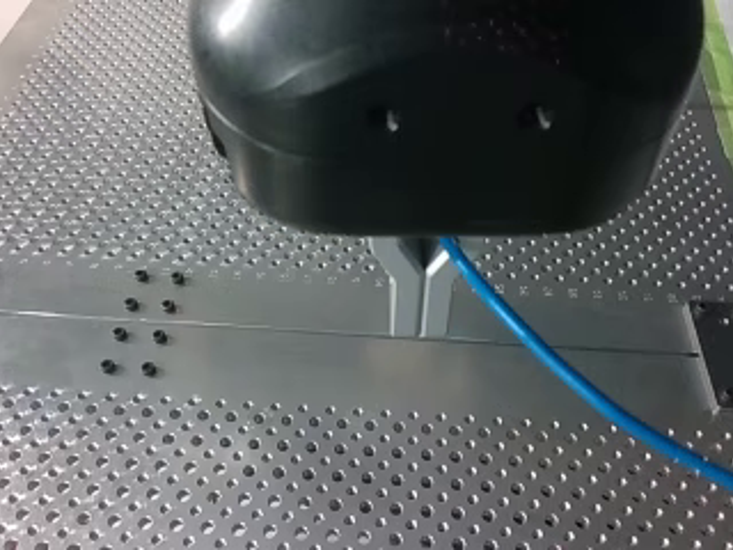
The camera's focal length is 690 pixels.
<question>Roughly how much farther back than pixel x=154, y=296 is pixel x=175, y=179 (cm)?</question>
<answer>9.5 cm</answer>
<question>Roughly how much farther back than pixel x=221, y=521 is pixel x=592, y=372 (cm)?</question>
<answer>8.1 cm</answer>
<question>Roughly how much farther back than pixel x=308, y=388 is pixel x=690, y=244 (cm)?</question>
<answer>10.3 cm</answer>
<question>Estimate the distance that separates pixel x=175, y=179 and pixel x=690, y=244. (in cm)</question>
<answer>47.0 cm</answer>
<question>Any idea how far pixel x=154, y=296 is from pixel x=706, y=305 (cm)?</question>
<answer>44.4 cm</answer>
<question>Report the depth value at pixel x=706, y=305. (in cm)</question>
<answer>55.9 cm</answer>
